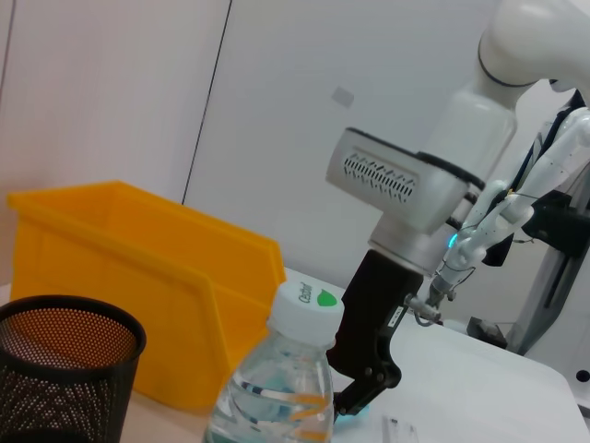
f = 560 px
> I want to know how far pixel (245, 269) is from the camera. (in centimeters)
53.3 cm from the camera.
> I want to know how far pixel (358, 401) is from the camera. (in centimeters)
46.4 cm from the camera.
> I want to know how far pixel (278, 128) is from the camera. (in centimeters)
84.2 cm from the camera.
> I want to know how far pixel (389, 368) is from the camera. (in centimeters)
46.0 cm from the camera.
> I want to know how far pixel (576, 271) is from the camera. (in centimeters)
188.8 cm from the camera.
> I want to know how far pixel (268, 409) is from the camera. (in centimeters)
24.6 cm from the camera.
